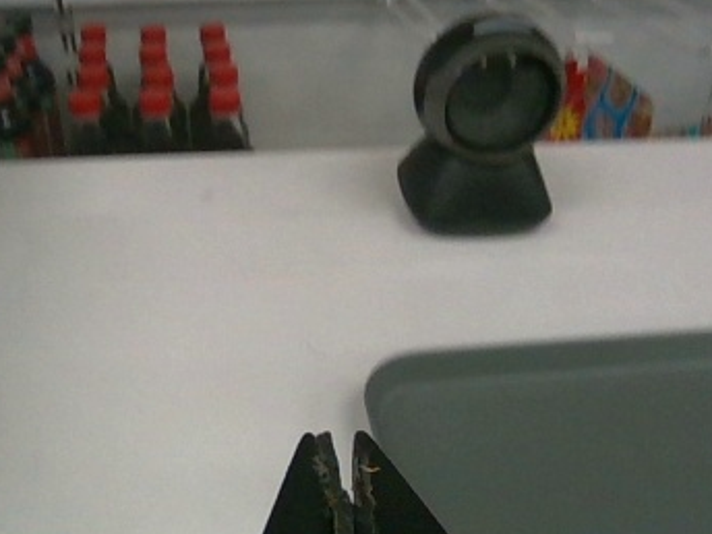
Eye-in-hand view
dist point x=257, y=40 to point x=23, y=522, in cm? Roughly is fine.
79 centimetres
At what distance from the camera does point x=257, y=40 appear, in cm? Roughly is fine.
103 centimetres
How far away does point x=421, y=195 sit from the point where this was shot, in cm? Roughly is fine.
56 centimetres
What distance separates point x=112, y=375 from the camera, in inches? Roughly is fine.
17 inches
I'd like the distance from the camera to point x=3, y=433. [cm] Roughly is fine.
39 centimetres
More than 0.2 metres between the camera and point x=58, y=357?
Yes
